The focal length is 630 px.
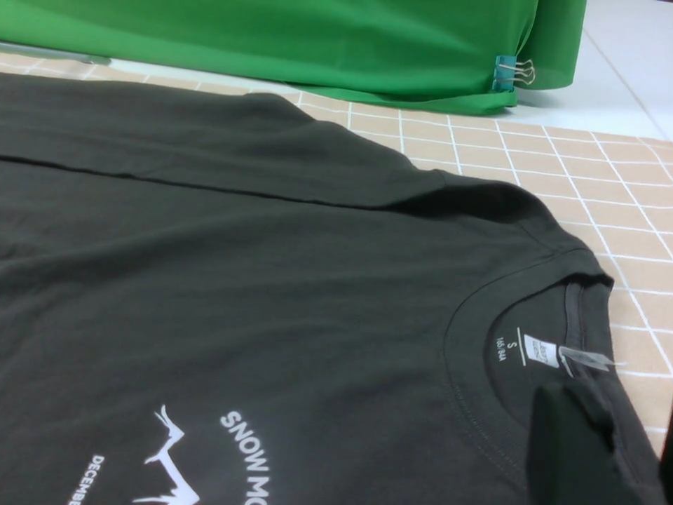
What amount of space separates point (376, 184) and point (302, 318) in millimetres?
161

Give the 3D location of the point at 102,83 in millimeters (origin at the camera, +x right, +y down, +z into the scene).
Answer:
(-206, -150, 590)

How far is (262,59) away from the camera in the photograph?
2.057ft

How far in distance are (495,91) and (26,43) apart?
18.49 inches

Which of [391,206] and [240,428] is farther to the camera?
[391,206]

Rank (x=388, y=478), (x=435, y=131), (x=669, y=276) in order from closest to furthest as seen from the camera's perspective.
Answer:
(x=388, y=478), (x=669, y=276), (x=435, y=131)

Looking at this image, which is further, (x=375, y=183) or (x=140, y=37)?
(x=140, y=37)

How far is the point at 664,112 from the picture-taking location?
686 millimetres

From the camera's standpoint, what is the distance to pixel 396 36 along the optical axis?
1.936 feet

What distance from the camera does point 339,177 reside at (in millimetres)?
488

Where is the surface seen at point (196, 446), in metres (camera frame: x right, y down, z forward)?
(-0.061, 0.085, 0.284)

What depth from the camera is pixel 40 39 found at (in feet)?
2.173

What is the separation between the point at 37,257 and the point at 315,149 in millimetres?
219

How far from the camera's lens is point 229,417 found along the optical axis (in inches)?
11.71

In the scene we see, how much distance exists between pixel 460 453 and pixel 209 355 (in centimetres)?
13.4

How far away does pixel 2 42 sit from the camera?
2.207 feet

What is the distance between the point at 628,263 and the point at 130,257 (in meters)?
0.326

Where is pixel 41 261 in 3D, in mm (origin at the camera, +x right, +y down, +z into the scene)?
(-163, 5, 371)

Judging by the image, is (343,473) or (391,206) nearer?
(343,473)

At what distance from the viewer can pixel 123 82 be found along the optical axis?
591mm

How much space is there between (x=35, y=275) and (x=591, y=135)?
19.20 inches

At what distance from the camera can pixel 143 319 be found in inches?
13.63

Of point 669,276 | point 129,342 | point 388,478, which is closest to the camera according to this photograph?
point 388,478
